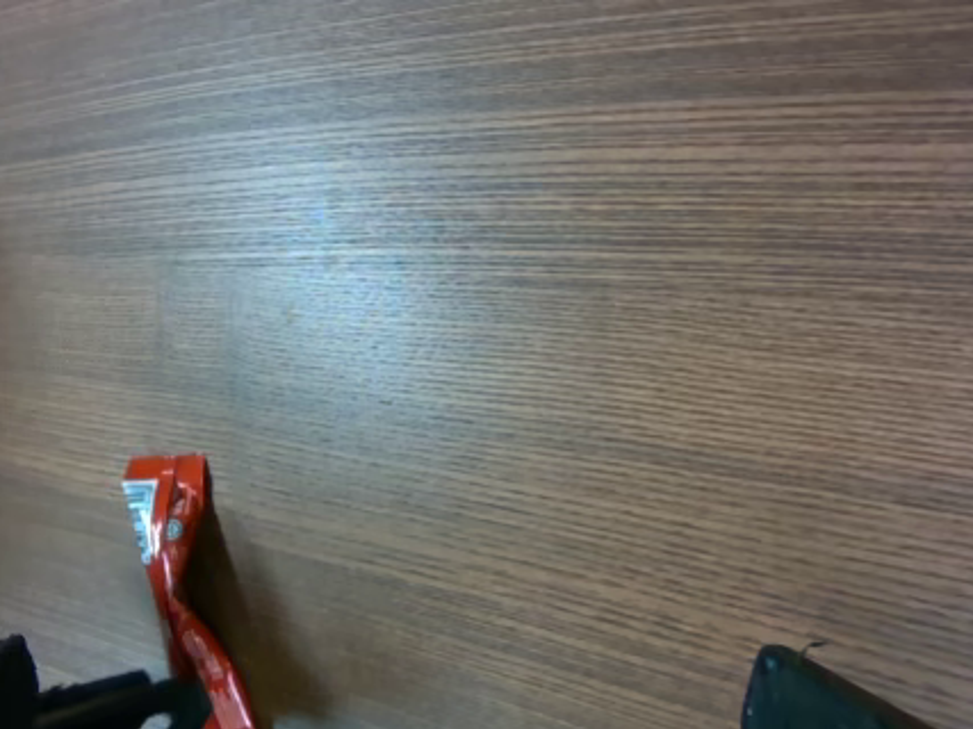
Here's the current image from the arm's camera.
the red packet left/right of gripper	Left
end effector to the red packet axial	0.174 m
